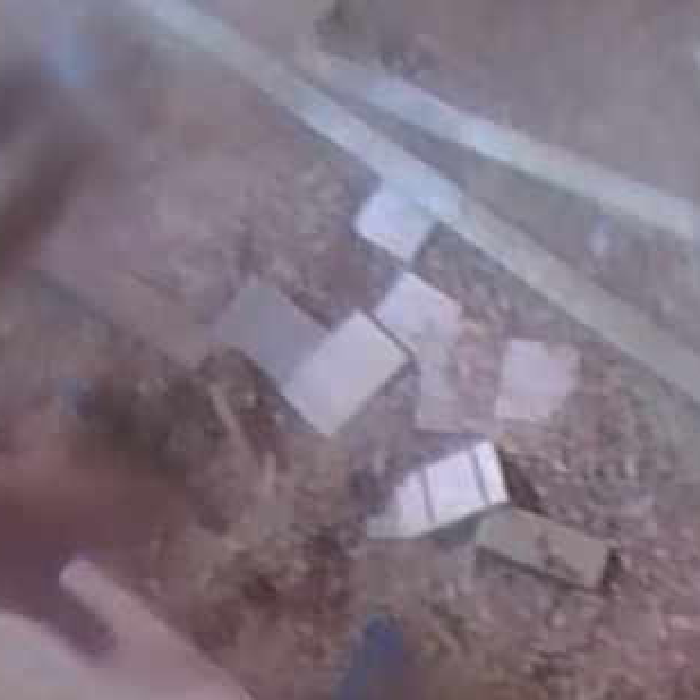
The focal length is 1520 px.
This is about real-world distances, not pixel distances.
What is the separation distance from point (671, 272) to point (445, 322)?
8.57 inches

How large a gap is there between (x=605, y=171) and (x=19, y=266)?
583 mm

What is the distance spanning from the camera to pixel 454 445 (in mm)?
1406

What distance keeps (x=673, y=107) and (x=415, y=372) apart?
0.384 m

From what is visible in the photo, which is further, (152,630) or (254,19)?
(254,19)

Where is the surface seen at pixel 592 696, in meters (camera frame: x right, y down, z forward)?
(0.209, 0.299, 1.309)

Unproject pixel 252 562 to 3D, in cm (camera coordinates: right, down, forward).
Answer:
(-8.8, 19.3, 137.2)

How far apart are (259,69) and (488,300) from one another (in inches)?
14.83

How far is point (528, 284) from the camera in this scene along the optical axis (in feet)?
4.743

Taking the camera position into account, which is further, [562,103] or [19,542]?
[562,103]

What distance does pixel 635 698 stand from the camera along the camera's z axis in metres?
1.298

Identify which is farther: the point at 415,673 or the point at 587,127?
the point at 587,127

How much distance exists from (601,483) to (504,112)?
1.293 feet

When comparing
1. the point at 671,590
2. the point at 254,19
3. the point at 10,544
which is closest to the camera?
the point at 10,544

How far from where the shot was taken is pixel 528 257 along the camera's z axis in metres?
1.457

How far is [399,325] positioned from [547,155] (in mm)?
223

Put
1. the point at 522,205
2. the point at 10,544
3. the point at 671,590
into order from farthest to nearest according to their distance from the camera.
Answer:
the point at 522,205
the point at 671,590
the point at 10,544

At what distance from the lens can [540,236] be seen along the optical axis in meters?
1.469

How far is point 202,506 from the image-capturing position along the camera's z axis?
1.417m

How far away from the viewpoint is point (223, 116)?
1.582m

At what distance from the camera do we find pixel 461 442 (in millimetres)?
1402

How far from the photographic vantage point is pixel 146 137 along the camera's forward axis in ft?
5.232

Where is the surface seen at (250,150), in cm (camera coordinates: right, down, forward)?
(-10.1, -20.3, 154.8)
